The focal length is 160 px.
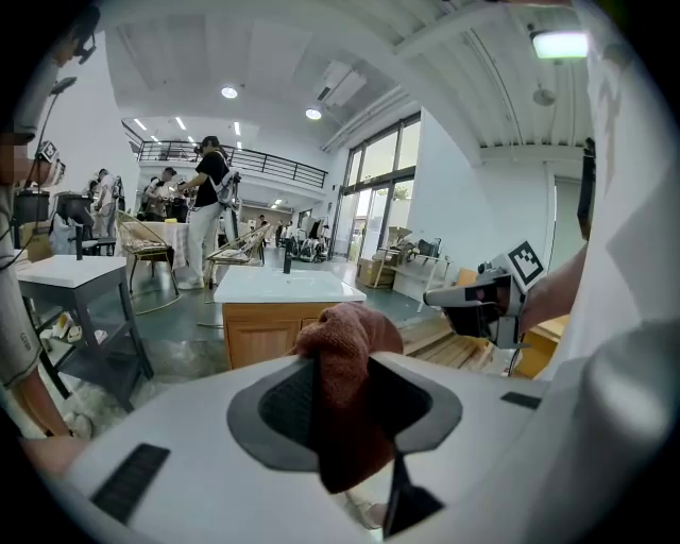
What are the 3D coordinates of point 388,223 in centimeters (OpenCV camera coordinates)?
(117.7, -124.9, 376.7)

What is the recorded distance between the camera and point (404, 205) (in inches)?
132.65

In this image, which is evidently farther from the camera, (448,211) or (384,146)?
(384,146)

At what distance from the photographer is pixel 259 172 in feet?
15.01

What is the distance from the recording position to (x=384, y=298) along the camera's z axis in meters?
2.40

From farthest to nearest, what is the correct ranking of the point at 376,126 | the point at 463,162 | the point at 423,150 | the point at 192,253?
the point at 376,126
the point at 423,150
the point at 463,162
the point at 192,253

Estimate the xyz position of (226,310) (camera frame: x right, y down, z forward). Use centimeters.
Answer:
(-37.4, 12.1, 45.6)

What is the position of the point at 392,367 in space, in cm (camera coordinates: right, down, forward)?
(2.8, 5.1, 7.8)

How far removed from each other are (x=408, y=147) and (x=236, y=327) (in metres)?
4.61

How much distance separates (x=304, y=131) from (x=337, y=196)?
2926 millimetres

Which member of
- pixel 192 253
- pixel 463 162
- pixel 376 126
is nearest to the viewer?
pixel 192 253

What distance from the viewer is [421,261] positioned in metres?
2.29

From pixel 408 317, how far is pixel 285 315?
1685 mm

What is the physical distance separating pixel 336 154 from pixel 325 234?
10.692 feet

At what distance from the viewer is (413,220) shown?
2772mm

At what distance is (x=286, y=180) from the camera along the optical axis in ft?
16.57

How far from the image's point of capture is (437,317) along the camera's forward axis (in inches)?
82.81

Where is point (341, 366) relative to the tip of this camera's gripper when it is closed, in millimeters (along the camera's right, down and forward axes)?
(-7, 0, -25)

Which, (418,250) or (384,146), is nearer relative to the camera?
(418,250)

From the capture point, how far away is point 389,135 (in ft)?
11.72

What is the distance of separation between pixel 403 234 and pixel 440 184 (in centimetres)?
110.4

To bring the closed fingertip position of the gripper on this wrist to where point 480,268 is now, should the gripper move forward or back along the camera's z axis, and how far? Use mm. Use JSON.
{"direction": "forward", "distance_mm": 115}

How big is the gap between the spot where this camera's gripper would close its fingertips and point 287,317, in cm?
51.7

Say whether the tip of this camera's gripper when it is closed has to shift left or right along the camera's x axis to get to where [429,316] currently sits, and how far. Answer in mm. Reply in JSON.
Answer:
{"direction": "right", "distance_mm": 1228}

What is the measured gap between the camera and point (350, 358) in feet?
0.28

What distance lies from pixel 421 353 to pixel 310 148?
6.93 meters

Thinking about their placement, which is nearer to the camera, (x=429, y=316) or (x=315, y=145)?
(x=429, y=316)
